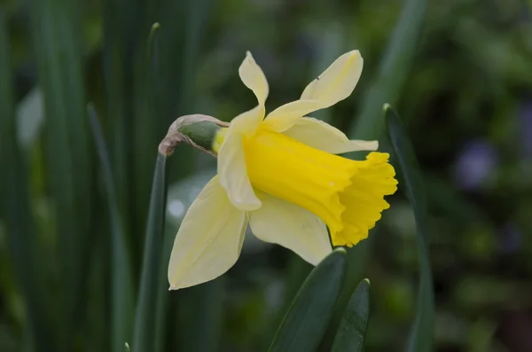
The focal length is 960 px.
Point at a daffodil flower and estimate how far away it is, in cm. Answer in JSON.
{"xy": [284, 182], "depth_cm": 26.0}
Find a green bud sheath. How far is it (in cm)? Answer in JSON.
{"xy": [192, 133], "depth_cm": 26.0}
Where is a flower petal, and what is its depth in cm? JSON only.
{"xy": [207, 238], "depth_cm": 26.1}
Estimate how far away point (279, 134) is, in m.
0.267
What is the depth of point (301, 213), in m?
0.271
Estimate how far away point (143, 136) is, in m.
0.360
